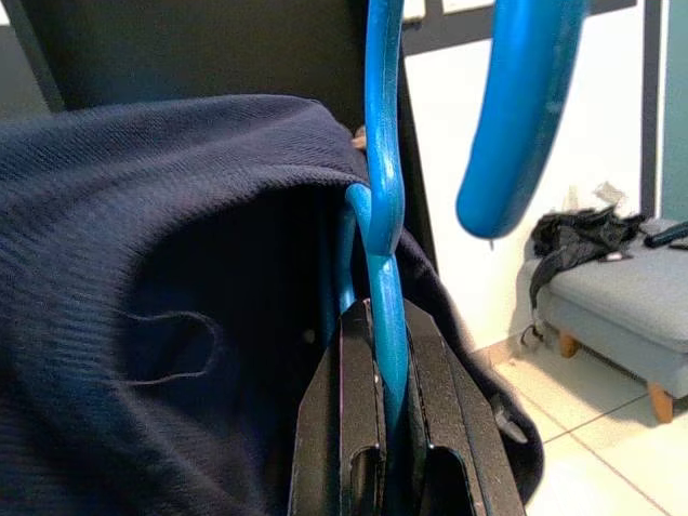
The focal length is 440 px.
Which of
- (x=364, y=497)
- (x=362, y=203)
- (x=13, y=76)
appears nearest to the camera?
(x=364, y=497)

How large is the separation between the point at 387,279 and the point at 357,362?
0.65 inches

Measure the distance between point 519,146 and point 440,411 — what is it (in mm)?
43

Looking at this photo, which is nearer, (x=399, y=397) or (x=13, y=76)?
(x=399, y=397)

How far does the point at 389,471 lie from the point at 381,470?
1.1 cm

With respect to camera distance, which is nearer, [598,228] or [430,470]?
[430,470]

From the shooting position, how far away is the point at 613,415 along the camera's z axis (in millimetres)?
1077

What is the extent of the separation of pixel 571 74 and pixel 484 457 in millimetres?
58

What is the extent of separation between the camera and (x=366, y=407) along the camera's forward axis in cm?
6.8

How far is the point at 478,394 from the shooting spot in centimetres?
7.4

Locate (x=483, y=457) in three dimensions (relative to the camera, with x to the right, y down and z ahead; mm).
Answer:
(20, 29, 64)

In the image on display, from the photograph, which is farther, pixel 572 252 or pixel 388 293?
pixel 572 252

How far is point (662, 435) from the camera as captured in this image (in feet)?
3.332

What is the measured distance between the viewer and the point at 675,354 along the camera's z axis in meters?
0.925

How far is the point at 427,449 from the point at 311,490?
0.018m

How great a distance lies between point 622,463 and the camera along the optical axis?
0.986 m

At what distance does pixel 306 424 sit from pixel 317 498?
1.1 centimetres

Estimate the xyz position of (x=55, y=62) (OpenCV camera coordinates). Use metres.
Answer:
(-0.598, -0.406, 0.887)

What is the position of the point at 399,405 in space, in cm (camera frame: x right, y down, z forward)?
(0.9, 2.5, 7.3)

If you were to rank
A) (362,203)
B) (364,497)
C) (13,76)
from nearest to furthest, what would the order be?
(364,497) < (362,203) < (13,76)

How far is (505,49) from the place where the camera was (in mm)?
63

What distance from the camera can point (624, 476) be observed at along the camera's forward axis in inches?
38.03

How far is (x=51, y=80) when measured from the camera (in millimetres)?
868
